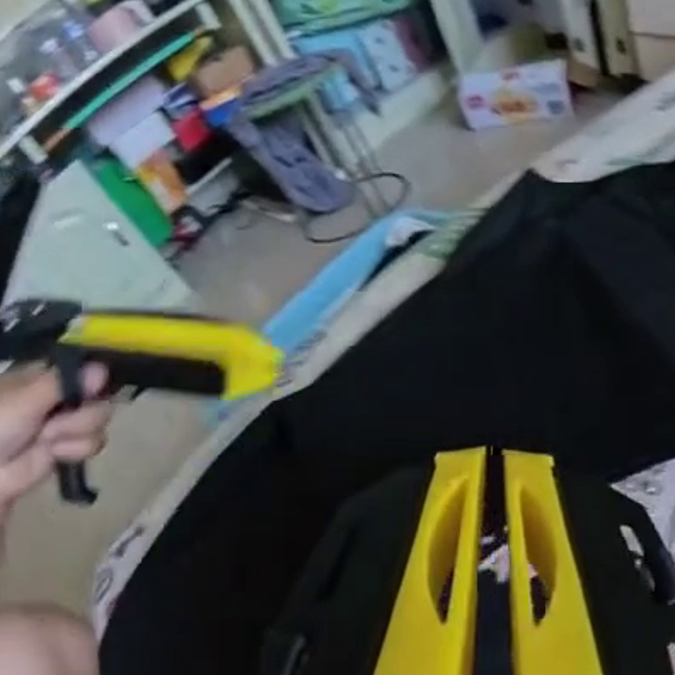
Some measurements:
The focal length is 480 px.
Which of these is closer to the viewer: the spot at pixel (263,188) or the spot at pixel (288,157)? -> The closer one is the spot at pixel (288,157).
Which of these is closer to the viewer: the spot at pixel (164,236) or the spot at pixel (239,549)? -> The closer one is the spot at pixel (239,549).
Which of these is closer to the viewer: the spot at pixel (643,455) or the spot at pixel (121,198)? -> The closer one is the spot at pixel (643,455).
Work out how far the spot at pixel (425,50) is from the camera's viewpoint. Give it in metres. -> It's about 3.30 m away.
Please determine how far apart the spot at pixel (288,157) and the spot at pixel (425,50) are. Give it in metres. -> They're about 1.52 m apart.
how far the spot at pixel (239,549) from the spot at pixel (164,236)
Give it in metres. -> It's about 3.15 m.
